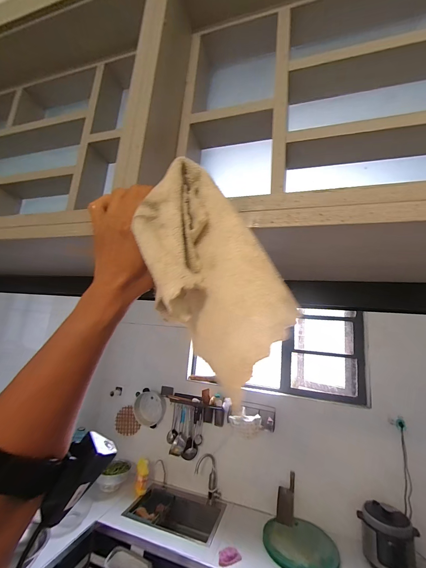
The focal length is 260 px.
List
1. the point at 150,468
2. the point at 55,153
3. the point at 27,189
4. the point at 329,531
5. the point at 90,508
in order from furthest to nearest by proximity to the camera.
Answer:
1. the point at 150,468
2. the point at 90,508
3. the point at 329,531
4. the point at 55,153
5. the point at 27,189

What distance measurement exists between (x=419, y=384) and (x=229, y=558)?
5.672ft

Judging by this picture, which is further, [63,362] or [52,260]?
[52,260]

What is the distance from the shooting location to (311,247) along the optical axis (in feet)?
1.534

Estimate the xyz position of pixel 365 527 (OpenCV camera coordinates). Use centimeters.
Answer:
(97.0, 154.3, 163.3)

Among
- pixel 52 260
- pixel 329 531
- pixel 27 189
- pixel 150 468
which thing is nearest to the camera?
pixel 27 189

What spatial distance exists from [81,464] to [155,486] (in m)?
2.566

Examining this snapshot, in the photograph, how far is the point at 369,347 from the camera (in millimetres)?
2025

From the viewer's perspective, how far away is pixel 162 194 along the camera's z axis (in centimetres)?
21.1

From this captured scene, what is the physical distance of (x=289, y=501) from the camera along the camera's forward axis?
1.918 metres

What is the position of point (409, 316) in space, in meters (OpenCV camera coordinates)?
(1.457, 0.240, 1.908)

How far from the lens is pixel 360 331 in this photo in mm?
2073

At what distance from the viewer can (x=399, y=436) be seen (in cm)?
179.2

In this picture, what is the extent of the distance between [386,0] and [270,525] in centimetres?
264.2

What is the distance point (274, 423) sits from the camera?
6.982ft

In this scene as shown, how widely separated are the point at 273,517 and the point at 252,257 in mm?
2494

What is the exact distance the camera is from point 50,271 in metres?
1.314

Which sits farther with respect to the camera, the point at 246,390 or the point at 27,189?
the point at 246,390

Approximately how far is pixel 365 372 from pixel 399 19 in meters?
2.134

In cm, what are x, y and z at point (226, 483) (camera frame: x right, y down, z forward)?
(11.2, 160.2, 206.7)

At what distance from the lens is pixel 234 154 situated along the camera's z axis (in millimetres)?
482

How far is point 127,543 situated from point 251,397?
1.298 m

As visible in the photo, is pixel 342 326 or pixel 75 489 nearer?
pixel 75 489
